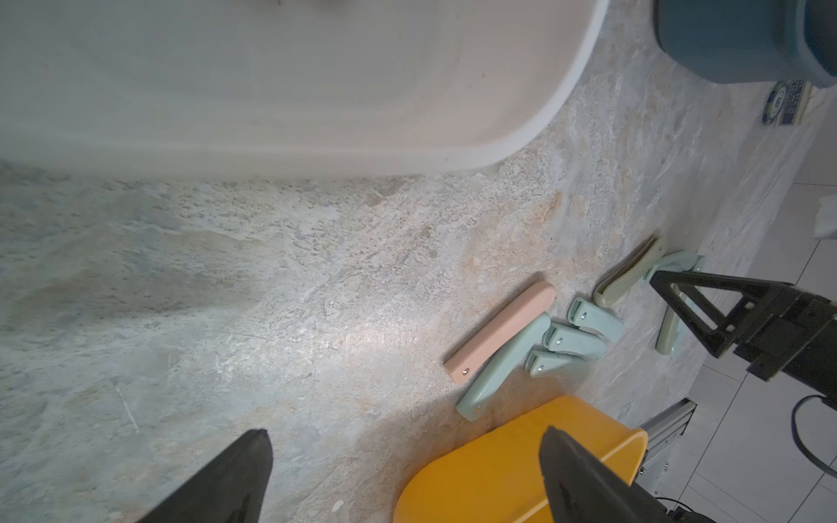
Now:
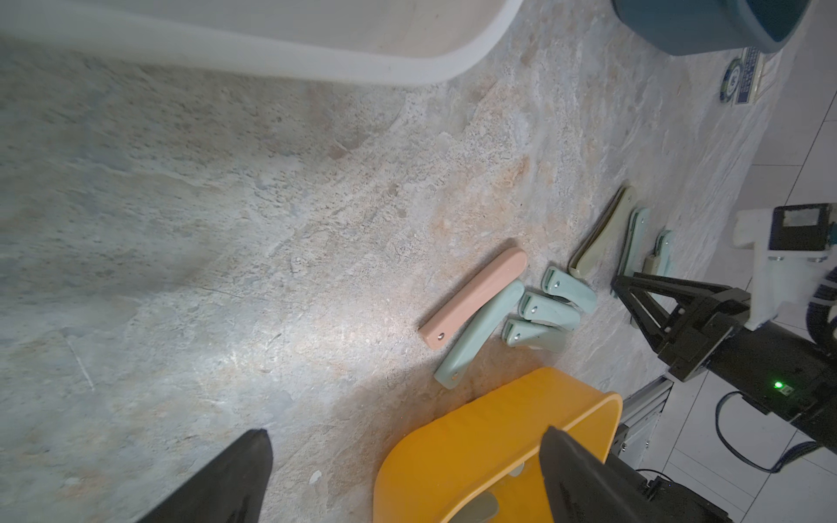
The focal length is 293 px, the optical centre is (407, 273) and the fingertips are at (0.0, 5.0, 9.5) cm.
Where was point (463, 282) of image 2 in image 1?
[489, 316]
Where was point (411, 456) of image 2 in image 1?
[431, 484]
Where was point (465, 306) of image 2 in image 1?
[491, 341]
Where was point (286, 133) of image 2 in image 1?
[326, 185]
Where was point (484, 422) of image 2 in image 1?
[503, 451]
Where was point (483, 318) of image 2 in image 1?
[508, 352]
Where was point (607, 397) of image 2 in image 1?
[632, 435]
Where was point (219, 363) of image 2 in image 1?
[253, 403]
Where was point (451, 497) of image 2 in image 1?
out of view
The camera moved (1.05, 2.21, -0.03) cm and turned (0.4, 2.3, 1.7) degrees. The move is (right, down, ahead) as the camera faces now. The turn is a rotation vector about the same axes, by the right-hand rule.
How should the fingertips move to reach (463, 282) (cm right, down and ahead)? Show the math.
Same point in image 1: (489, 316)
Lens distortion: small
Corrected for the turn = (489, 316) rotated by (-0.4, -2.3, -1.7) degrees = (478, 315)
Disparity in y = 315 - 282 = 33 px
Pixels from centre = 315 - 273 = 42 px
Depth = (focal length · move down - pixels from centre · move ahead) / disparity = (293 · 2.21 - 42 · (-0.03)) / 33 = (647.53 - (-1.26)) / 33 = 648.79 / 33 = 19.7 cm
Right of the camera = (x - centre x) · depth / focal length = (463 - 407) · 19.7 / 293 = 3.8 cm
Down from the camera = (y - centre y) · depth / focal length = (282 - 273) · 19.7 / 293 = 0.6 cm
From the fingertips = (right, down, depth) - fingertips = (3.8, 0.6, 19.7) - (0.0, 5.0, 9.5) = (3.8, -4.4, 10.2) cm
Between the fingers? no
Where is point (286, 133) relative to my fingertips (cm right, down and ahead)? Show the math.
Same point in image 1: (326, 185)
Lens distortion: small
Corrected for the turn = (326, 185) rotated by (-0.4, -2.3, -1.7) degrees = (311, 189)
Disparity in y = 189 - 133 = 56 px
Pixels from centre = 189 - 273 = -84 px
Depth = (focal length · move down - pixels from centre · move ahead) / disparity = (293 · 2.21 - (-84) · (-0.03)) / 56 = (647.53 - 2.52) / 56 = 645.01 / 56 = 11.5 cm
Right of the camera ≈ -4.8 cm
Down from the camera ≈ -5.2 cm
From the fingertips = (right, down, depth) - fingertips = (-4.8, -5.2, 11.5) - (0.0, 5.0, 9.5) = (-4.8, -10.2, 2.0) cm
Between the fingers? no
